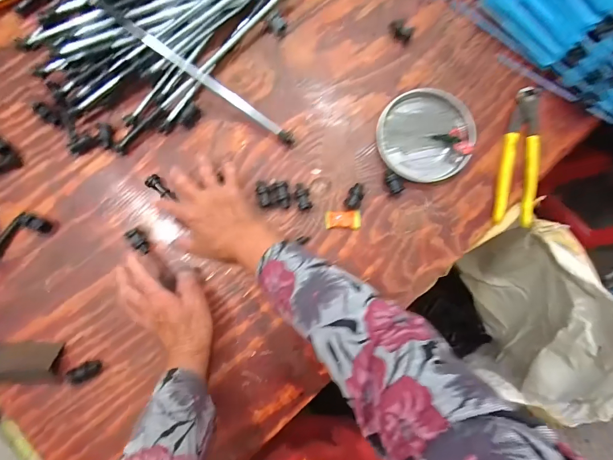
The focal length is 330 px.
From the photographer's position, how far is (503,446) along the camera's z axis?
17.6 centimetres

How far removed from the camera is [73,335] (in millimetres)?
454

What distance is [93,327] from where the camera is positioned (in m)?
0.46

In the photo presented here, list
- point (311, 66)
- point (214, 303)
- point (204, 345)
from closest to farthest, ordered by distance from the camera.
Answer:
point (204, 345) < point (214, 303) < point (311, 66)

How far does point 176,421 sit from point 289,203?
0.29 metres

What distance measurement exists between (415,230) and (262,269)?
24.0 centimetres

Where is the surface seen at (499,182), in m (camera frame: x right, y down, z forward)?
(0.278, -0.068, 0.476)

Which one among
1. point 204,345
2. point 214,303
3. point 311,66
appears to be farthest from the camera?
point 311,66

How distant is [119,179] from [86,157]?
0.05 meters

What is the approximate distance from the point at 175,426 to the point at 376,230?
0.34 meters

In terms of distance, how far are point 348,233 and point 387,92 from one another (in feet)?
0.72

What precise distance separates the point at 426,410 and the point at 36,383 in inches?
20.18

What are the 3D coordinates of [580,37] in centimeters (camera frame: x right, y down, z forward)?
(37.8, -26.6, 45.8)

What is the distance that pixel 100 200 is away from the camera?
471 mm

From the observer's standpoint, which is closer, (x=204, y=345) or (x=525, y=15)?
(x=204, y=345)

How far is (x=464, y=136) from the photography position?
483mm

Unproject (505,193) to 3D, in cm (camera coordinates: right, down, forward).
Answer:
(28.1, -5.1, 47.0)

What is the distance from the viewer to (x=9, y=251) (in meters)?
0.46

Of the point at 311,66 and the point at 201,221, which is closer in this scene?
the point at 201,221

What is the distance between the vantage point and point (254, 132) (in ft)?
1.59

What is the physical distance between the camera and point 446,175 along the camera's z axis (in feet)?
1.59

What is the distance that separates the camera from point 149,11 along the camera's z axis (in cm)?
45.9
